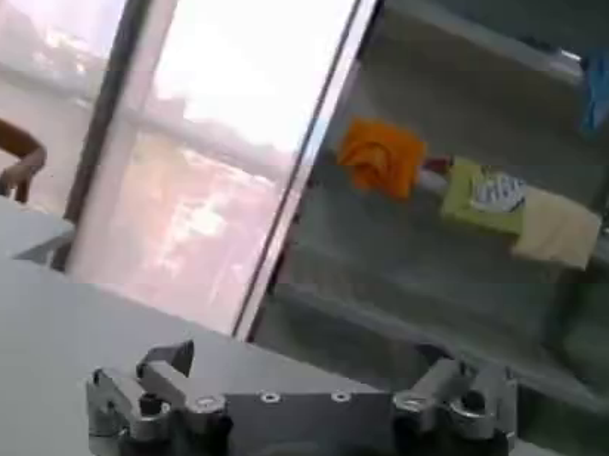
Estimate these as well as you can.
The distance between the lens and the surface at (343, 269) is 1.5 metres.
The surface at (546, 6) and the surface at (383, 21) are 0.6 metres apart.
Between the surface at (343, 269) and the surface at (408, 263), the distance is 0.2 metres.
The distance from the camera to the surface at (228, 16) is 1.6 metres.
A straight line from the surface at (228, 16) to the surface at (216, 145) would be 0.4 metres long.
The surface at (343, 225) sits 1.5 metres from the camera.
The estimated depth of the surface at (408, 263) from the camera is 1.6 metres.
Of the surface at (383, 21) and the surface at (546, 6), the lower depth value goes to the surface at (383, 21).
